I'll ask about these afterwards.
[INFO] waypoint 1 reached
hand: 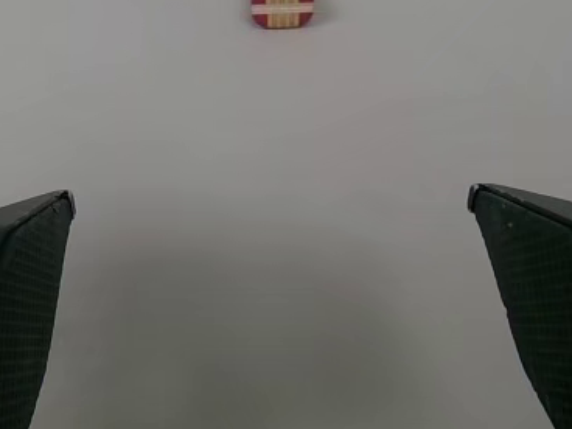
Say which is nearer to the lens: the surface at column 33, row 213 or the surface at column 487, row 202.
surface at column 33, row 213

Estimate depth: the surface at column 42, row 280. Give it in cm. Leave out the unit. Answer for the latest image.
8.6

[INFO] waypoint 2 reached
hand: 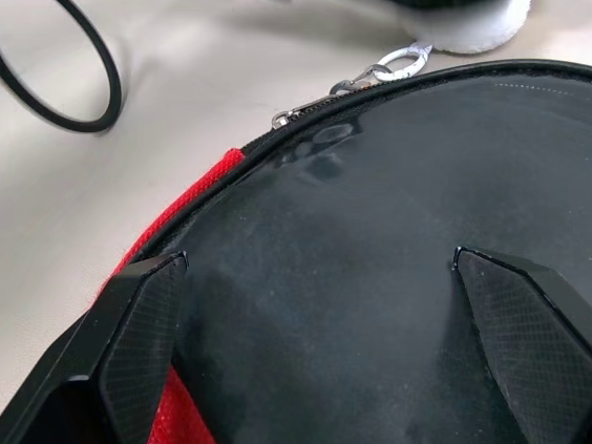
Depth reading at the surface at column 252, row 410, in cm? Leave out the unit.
9.3

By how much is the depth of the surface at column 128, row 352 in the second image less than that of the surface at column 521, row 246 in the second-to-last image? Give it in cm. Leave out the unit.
2.9

